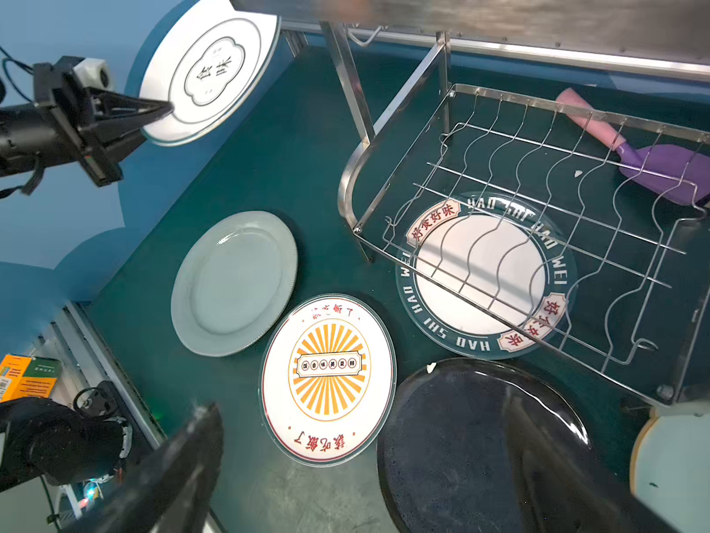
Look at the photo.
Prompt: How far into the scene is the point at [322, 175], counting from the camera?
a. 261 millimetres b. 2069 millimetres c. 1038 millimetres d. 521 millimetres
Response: d

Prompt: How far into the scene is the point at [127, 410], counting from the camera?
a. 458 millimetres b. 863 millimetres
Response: a

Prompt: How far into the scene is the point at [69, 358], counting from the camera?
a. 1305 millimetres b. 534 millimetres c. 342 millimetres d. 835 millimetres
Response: b

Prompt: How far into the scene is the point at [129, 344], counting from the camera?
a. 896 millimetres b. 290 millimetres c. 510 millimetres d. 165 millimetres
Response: c

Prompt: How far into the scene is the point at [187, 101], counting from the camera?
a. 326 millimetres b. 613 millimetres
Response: a

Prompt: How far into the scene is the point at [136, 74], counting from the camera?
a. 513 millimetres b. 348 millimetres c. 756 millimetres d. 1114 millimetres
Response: a

